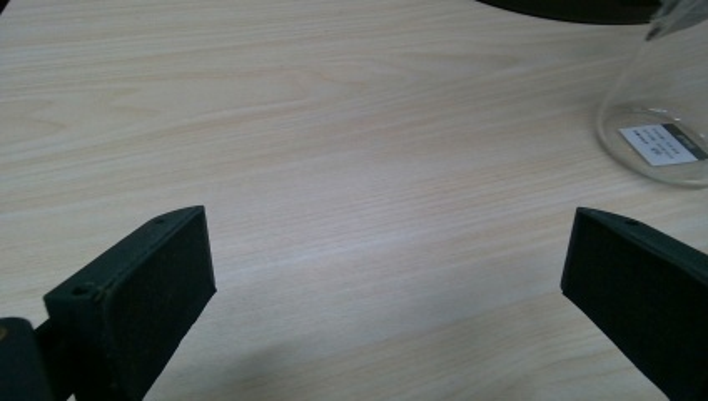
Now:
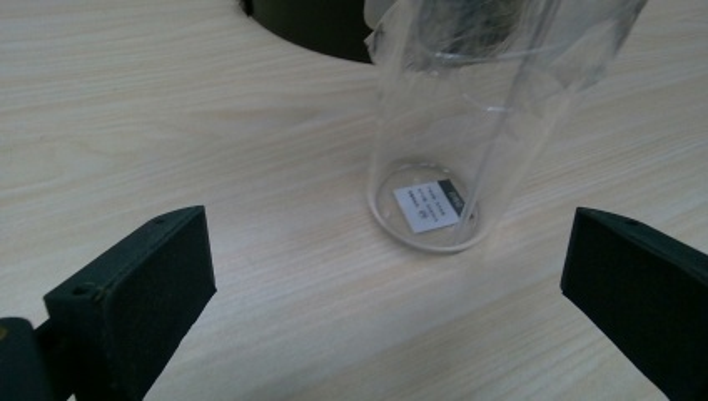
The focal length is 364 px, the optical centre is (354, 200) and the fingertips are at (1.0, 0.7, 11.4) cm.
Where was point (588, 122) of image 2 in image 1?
out of view
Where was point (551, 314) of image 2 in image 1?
out of view
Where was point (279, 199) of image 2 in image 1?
[509, 129]
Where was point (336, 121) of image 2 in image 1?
[539, 68]
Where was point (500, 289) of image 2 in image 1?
out of view
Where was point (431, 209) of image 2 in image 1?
[663, 148]
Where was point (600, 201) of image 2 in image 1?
out of view
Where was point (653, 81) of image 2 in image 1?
out of view
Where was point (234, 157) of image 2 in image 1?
[454, 92]
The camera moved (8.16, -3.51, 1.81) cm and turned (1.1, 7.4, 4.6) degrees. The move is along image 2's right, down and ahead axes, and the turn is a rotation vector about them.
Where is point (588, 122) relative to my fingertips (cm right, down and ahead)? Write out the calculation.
Same point in image 1: out of view, so can't triangulate
Estimated depth ≈ 21.8 cm
Right of the camera ≈ 14.2 cm
Down from the camera ≈ -4.7 cm
From the fingertips = (right, down, depth) − fingertips = (14.2, -4.7, 21.8) − (1.0, 0.7, 11.4) = (13.2, -5.4, 10.4) cm
Between the fingers? no
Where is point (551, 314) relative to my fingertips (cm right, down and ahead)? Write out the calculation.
Same point in image 1: out of view, so can't triangulate
Estimated depth ≈ 13.8 cm
Right of the camera ≈ 7.6 cm
Down from the camera ≈ 4.4 cm
From the fingertips = (right, down, depth) − fingertips = (7.6, 4.4, 13.8) − (1.0, 0.7, 11.4) = (6.6, 3.7, 2.4) cm
Between the fingers? no
